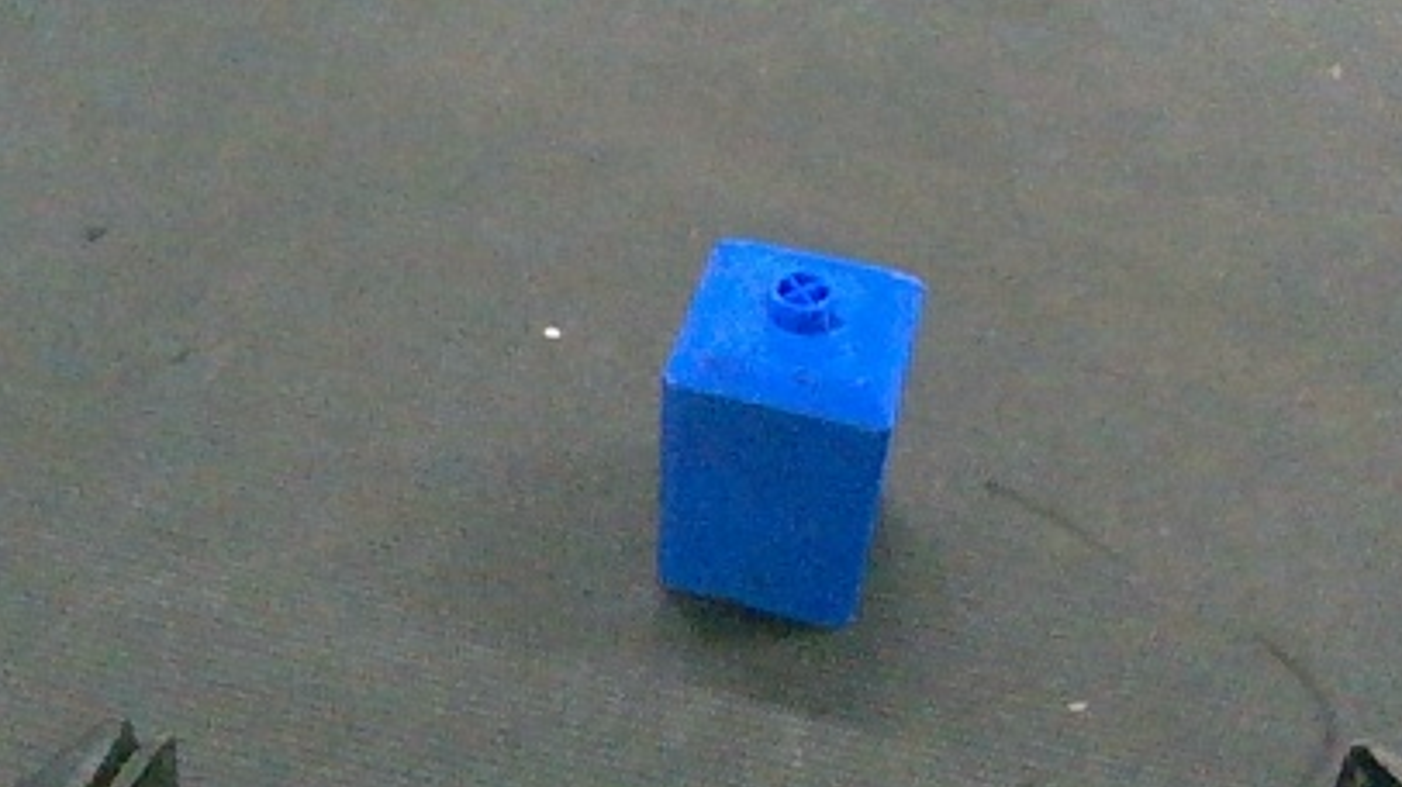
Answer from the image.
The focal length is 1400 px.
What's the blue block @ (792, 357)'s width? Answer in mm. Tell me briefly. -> To grasp the blue block @ (792, 357), the gripper must open about 45 mm.
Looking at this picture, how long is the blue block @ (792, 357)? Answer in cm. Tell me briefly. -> The estimated length of the blue block @ (792, 357) is 7.9 cm.
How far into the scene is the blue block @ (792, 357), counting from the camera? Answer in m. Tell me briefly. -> The camera sees the blue block @ (792, 357) at a depth of 0.277 m.
